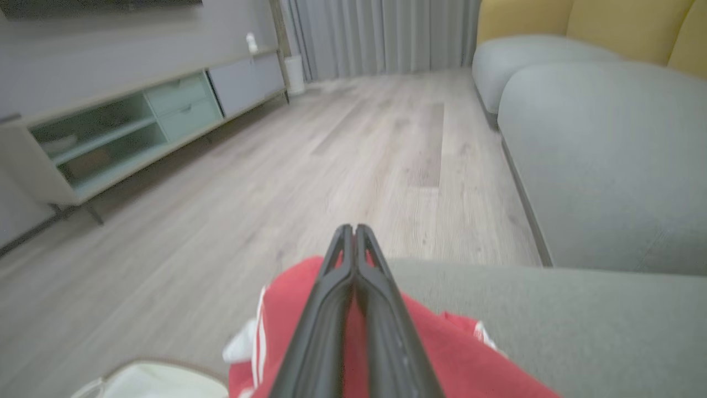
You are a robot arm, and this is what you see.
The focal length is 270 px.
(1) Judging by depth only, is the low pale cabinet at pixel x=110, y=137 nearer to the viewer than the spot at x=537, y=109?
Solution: No.
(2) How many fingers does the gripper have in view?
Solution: Two gripper fingers are in view.
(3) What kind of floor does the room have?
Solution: The floor is made of pale, wood-look planks.
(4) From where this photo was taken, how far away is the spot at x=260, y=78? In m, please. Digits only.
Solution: 2.25
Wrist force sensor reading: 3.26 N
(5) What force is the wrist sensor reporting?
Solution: 3.26 N
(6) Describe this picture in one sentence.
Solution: A gripper points at a piece of red and white fabric in a living room with a grey and yellow sofa, a low cabinet along the wall and grey curtains at the back.
